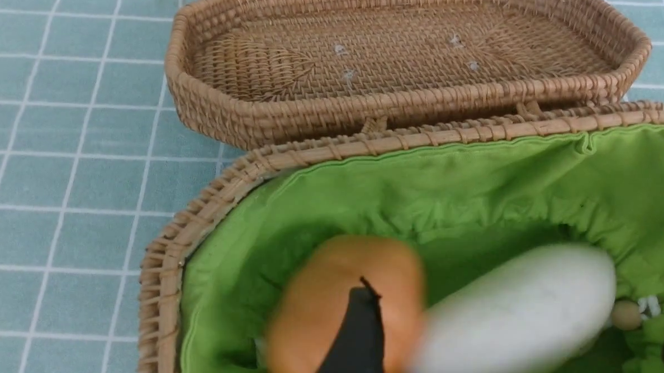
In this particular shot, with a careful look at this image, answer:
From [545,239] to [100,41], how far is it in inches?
13.87

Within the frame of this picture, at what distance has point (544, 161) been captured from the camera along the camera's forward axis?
0.260m

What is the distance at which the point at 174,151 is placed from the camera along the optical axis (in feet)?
1.170

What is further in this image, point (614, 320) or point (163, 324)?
point (614, 320)

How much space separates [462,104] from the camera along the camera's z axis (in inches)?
11.04

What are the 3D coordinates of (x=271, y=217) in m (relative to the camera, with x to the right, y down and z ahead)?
(-0.029, 0.015, 0.243)

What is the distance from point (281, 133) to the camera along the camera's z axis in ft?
0.900

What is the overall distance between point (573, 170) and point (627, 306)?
2.99 inches

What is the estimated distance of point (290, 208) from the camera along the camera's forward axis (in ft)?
0.820

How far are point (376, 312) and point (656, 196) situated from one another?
0.714 ft

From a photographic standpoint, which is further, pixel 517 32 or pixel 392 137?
pixel 517 32

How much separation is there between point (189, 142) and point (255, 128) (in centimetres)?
10.6

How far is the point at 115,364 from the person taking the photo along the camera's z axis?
0.973 feet

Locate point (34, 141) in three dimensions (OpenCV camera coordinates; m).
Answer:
(-0.210, -0.032, 0.359)

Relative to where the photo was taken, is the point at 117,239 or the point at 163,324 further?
the point at 117,239

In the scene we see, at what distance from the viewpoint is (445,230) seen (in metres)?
0.298

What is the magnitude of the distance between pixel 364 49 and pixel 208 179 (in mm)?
143

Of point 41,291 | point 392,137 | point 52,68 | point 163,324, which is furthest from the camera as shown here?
point 52,68

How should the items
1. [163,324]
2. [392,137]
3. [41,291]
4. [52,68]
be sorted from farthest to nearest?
[52,68], [41,291], [392,137], [163,324]

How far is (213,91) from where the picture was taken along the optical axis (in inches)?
10.91

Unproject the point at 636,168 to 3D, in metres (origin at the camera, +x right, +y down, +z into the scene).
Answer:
(0.153, -0.009, 0.254)

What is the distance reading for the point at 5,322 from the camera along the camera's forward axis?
12.05 inches

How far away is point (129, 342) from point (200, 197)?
0.431 feet
